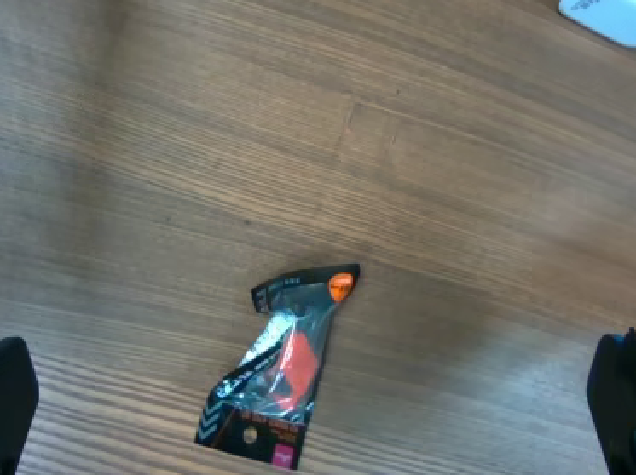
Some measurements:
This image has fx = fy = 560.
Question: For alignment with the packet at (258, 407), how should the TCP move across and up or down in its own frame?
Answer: 3.6 centimeters to the left, 22.1 centimeters down

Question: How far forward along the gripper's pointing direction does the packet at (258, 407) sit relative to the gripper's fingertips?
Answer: About 18.1 centimeters

